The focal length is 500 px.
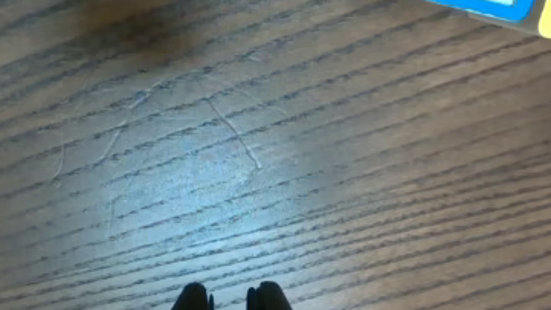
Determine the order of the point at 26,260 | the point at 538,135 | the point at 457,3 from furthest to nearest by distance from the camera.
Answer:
the point at 538,135 > the point at 26,260 > the point at 457,3

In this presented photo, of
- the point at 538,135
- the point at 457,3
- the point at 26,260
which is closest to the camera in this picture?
the point at 457,3

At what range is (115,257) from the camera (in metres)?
0.158

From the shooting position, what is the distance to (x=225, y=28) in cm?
13.6

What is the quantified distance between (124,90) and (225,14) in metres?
0.035

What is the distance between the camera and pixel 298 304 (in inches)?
7.20

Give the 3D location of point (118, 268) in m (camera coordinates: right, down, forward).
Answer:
(-0.052, 0.037, 0.160)

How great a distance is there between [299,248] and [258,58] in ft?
0.223

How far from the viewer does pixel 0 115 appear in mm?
131

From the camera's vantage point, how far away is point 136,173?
0.484 feet

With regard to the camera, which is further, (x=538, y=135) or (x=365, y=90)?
(x=538, y=135)

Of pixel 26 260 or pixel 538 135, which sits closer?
pixel 26 260

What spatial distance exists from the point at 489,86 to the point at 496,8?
49mm

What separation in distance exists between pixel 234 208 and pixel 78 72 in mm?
64

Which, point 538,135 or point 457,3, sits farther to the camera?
point 538,135

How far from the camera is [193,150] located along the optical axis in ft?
0.488

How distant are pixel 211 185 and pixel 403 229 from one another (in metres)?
0.071

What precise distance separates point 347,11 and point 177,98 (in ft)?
0.178

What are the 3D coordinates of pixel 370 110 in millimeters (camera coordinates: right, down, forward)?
(29, -14, 156)

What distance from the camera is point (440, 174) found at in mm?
173

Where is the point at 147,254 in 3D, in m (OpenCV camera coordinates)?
(-0.042, 0.032, 0.160)

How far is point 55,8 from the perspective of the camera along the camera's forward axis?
4.84 inches

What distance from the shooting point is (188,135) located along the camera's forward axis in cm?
14.6
